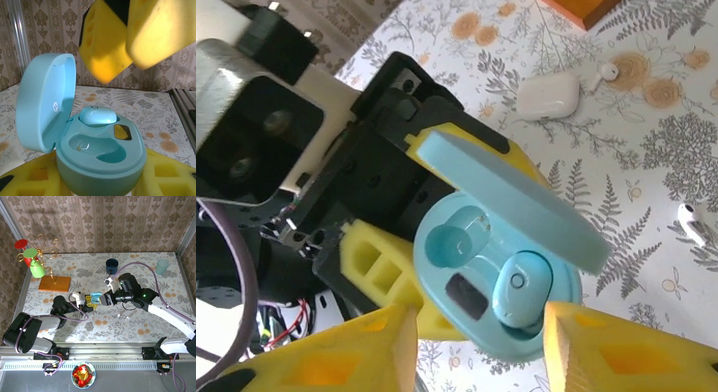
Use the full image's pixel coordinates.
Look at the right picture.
Give the distance from the end effector fingertips to the closed white case near (x=548, y=95). Give it in cm. Roughly is fine.
=> 31
